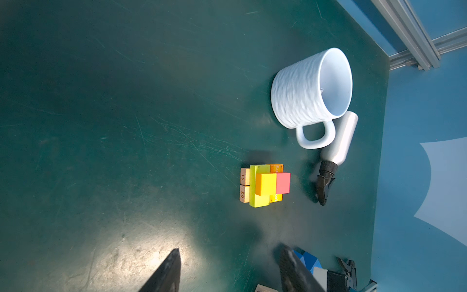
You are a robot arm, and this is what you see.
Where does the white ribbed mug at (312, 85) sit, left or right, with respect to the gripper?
Right

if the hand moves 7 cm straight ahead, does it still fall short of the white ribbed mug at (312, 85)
Yes

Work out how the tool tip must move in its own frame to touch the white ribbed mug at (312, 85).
Right 11.4 cm, then up 7.4 cm, then forward 17.8 cm

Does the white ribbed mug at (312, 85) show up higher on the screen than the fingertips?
Yes

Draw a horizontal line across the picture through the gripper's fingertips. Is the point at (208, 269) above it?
No

